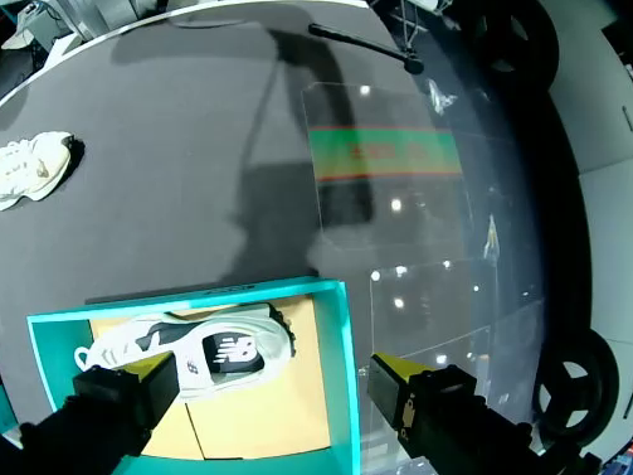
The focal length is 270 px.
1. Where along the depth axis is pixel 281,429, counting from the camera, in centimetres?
That's 32.7 centimetres.
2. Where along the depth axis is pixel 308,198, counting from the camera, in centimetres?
That's 38.3 centimetres.
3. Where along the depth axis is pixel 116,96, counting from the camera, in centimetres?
That's 34.2 centimetres.
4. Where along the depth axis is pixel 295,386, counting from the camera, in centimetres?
That's 34.3 centimetres.
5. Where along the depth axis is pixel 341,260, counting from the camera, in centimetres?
That's 38.1 centimetres.
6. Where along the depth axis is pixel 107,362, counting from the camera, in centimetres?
That's 23.0 centimetres.
